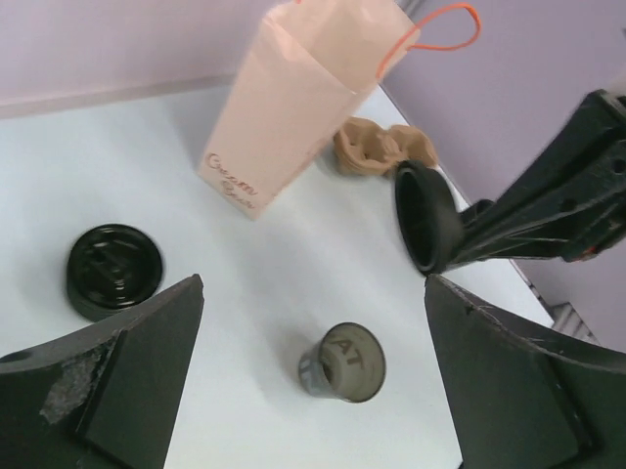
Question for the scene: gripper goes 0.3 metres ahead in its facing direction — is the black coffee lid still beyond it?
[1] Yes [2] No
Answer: [2]
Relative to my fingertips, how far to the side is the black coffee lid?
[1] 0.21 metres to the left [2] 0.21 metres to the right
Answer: [1]
